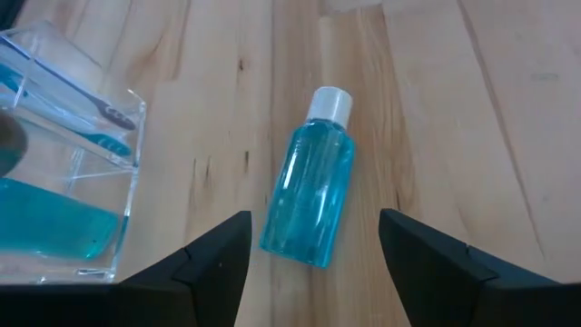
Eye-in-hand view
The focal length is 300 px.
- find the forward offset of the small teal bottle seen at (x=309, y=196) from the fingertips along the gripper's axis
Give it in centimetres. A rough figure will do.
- 3 cm
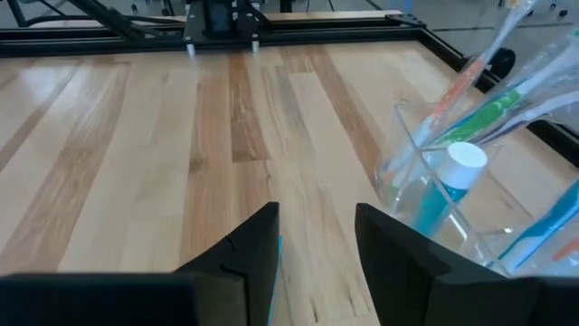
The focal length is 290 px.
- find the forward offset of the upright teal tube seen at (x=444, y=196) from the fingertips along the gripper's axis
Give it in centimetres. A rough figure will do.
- 7 cm
